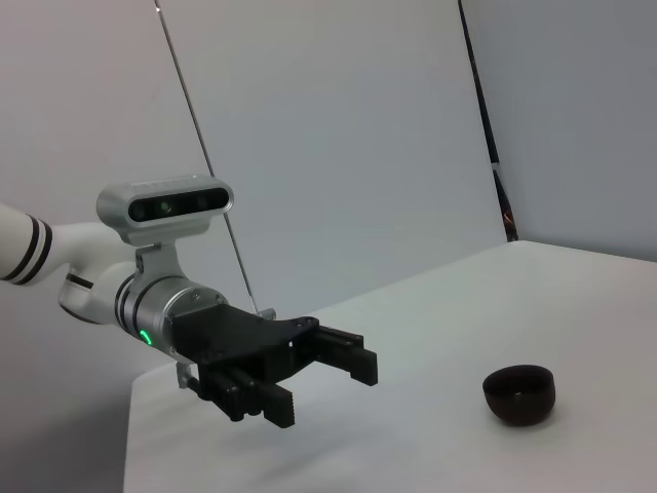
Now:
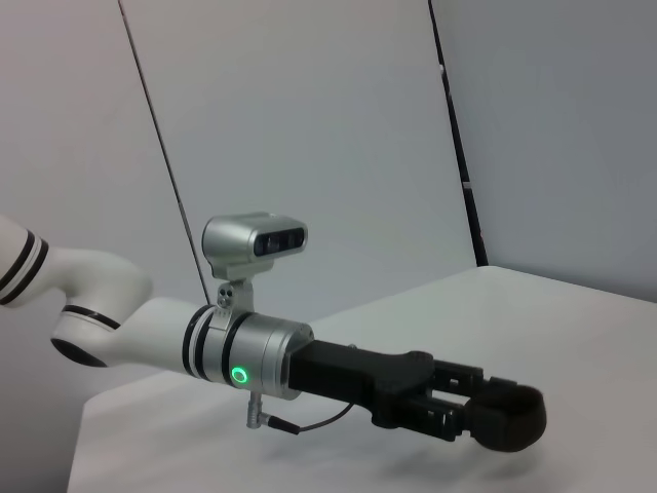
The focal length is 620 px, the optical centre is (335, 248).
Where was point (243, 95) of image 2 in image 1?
[278, 82]
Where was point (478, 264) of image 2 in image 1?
[509, 240]
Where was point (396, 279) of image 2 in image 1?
[431, 258]
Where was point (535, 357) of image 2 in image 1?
[576, 325]
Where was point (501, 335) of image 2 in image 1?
[541, 306]
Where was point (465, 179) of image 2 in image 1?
[494, 160]
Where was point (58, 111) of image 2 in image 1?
[103, 104]
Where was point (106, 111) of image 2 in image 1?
[148, 103]
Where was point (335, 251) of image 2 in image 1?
[370, 232]
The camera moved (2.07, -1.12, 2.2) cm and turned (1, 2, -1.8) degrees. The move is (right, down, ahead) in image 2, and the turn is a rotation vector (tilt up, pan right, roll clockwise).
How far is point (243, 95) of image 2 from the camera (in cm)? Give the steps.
In image 1: (278, 82)
Lens distortion: small
Without the rotation = (278, 82) rotated by (-1, -2, 1.8) degrees = (261, 91)
Shift in x = 261 - 243 = 18 px
Pixels from centre = 261 - 335 = -74 px
Depth = (focal length × move right - pixels from centre × move ahead) / shift = (620 × 2.07 - (-74) × 2.2) / 18 = (1283.4 - (-162.8)) / 18 = 1446.2 / 18 = 80.3 cm
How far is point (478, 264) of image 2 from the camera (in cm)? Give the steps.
In image 1: (509, 240)
Lens distortion: small
Without the rotation = (509, 240) rotated by (-1, -2, 1.8) degrees = (486, 256)
Shift in x = 486 - 478 = 8 px, too small to triangulate
Estimated depth ≈ 95.5 cm
